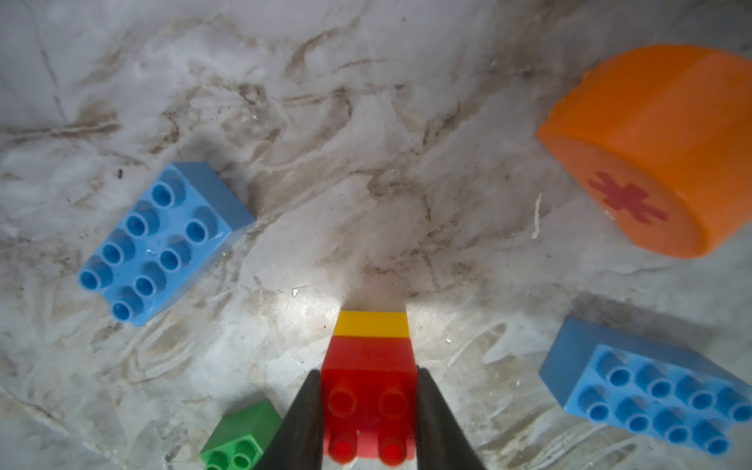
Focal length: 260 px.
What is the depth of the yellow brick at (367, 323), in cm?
11.0
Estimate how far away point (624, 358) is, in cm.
10.3
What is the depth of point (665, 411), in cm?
10.7
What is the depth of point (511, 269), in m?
0.116
